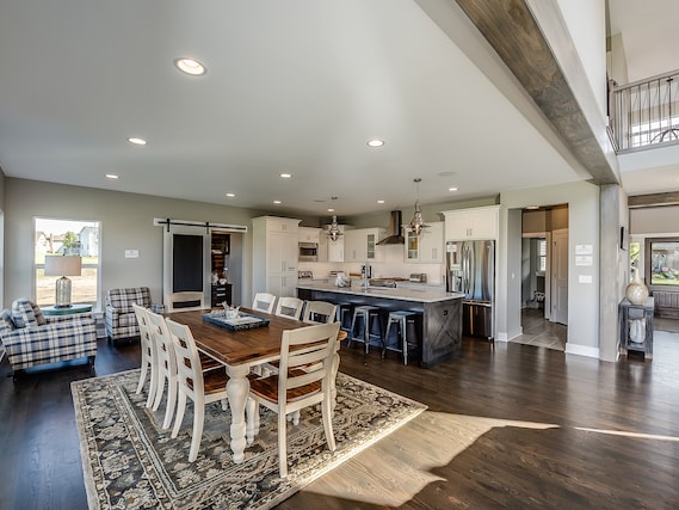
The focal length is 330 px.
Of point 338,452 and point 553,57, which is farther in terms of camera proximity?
point 338,452

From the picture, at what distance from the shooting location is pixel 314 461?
7.43ft

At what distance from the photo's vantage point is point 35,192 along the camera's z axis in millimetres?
5205

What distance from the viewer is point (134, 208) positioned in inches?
239

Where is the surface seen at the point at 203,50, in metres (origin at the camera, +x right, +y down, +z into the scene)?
(-0.75, -1.12, 1.83)

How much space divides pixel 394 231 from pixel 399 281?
1.20 meters

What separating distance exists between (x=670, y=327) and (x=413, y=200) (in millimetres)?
5972

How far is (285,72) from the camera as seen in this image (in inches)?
80.1

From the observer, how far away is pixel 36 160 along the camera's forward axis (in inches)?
162

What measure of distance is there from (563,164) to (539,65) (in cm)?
268

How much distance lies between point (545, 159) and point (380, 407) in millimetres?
3296

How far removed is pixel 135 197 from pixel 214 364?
176 inches

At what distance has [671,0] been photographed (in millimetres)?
4594

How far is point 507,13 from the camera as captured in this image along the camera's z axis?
1.39 m

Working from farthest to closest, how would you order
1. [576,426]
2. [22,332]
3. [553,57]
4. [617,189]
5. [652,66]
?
[652,66] > [617,189] > [22,332] > [576,426] > [553,57]

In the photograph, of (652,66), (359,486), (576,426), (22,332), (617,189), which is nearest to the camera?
(359,486)

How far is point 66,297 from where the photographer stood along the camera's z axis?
4.97 metres

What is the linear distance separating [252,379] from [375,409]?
1171mm

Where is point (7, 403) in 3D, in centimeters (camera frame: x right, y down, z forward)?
(-312, 140, 318)

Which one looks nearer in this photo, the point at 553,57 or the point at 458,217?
the point at 553,57

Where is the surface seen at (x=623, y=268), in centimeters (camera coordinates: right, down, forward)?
(499, 23, 567)

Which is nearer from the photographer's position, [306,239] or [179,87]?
[179,87]

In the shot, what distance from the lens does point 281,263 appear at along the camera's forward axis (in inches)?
298
